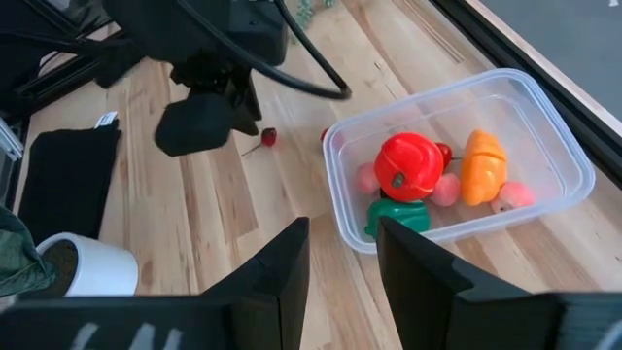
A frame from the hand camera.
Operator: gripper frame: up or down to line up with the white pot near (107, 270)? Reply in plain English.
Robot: In the gripper frame, the vertical direction toward the white pot near (107, 270) is down.
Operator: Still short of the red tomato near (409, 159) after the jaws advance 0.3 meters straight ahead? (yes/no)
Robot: no
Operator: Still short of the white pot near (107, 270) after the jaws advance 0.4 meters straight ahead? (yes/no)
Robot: no
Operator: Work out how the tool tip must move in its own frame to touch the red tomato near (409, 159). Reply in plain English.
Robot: The TCP reaches the red tomato near (409, 159) after a tool-frame translation of 0.066 meters to the right, 0.024 meters down and 0.154 meters forward.
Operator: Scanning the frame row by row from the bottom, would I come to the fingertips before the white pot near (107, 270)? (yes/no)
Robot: No.
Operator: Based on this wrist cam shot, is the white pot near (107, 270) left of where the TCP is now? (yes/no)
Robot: yes
